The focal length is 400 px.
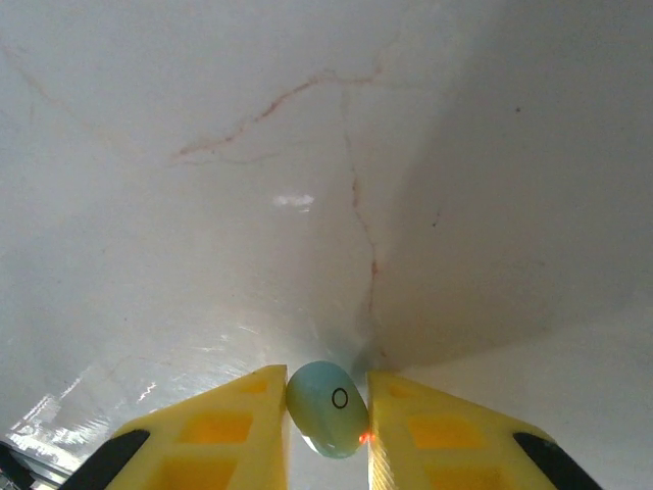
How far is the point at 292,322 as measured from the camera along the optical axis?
9.4 centimetres

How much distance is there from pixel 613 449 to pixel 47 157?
0.139 metres

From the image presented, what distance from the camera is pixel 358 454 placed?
11.6cm

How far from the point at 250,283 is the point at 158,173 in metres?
0.031

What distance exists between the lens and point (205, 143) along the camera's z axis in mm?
76

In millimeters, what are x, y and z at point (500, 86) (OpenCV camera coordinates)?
(23, -21, 52)

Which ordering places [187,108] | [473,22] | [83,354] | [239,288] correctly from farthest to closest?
[83,354]
[239,288]
[187,108]
[473,22]

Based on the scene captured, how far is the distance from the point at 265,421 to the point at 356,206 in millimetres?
39

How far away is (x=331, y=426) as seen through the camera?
81 millimetres

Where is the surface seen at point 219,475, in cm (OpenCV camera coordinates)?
(-1.5, 3.4, 5.8)

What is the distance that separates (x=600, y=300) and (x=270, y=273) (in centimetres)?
6.1

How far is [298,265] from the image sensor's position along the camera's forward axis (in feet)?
0.274

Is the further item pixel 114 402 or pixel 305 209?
pixel 114 402

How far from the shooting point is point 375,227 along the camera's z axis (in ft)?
0.234

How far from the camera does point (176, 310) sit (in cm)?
11.0

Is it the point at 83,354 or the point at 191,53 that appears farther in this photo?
the point at 83,354

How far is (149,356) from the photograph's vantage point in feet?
0.430

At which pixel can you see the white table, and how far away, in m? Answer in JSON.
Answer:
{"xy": [306, 154], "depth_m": 0.069}
